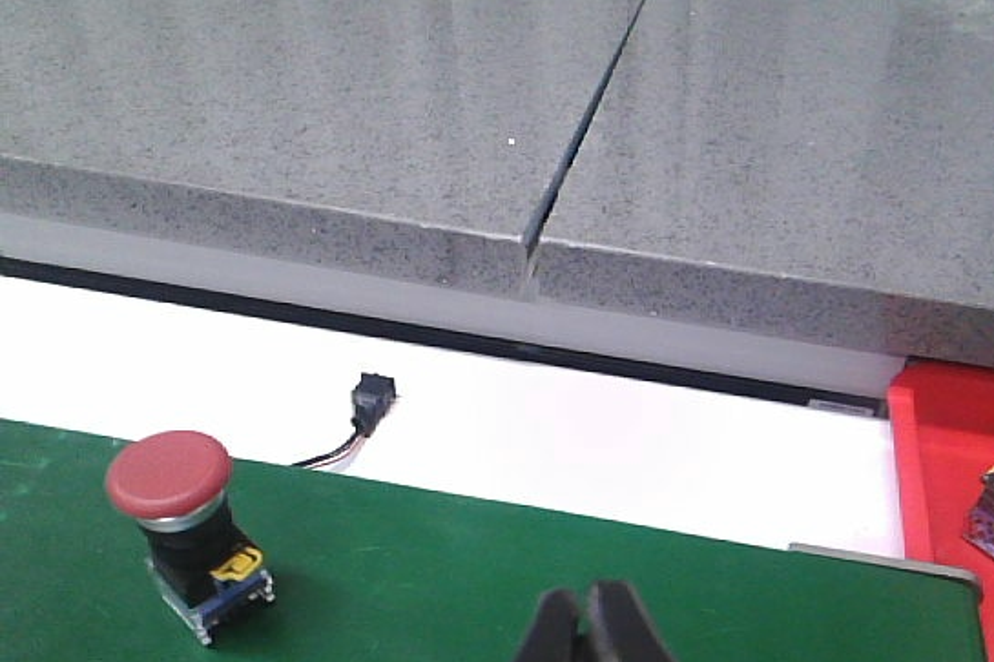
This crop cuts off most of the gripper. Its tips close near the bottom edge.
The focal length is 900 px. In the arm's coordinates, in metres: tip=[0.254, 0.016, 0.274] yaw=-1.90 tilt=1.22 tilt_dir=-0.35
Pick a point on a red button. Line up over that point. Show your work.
Red button: pixel (172, 471)
Spot straight below the gripper: below the picture
Offset right in the picture ≈ -0.129 m
Offset up in the picture ≈ 0.141 m
Picture right, in the arm's axes = (cos(yaw), sin(yaw)) = (cos(-1.90), sin(-1.90)) = (-0.323, -0.946)
Picture up, in the arm's axes = (-sin(yaw), cos(yaw)) = (0.946, -0.323)
Move = offset right × picture right + offset up × picture up = -0.129 × (-0.323, -0.946) + 0.141 × (0.946, -0.323) = (0.175, 0.076) m
New position = tip + move = (0.254, 0.016) + (0.175, 0.076) = (0.429, 0.092) m
Length of the move = √(0.175² + 0.076²) = 0.191 m
Lined up to begin with (within 0.02 m)? 0.191 ≥ 0.02, so no
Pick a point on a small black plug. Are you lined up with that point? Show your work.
Small black plug: pixel (374, 393)
Spot straight below the gripper: below the picture
Offset right in the picture ≈ -0.111 m
Offset up in the picture ≈ 0.329 m
Picture right, in the arm's axes = (cos(yaw), sin(yaw)) = (cos(-1.90), sin(-1.90)) = (-0.323, -0.946)
Picture up, in the arm's axes = (-sin(yaw), cos(yaw)) = (0.946, -0.323)
Move = offset right × picture right + offset up × picture up = -0.111 × (-0.323, -0.946) + 0.329 × (0.946, -0.323) = (0.347, -0.001) m
New position = tip + move = (0.254, 0.016) + (0.347, -0.001) = (0.601, 0.015) m
Length of the move = √(0.347² + (-0.001)²) = 0.347 m
Lined up (within 0.02 m)? 0.347 ≥ 0.02, so no
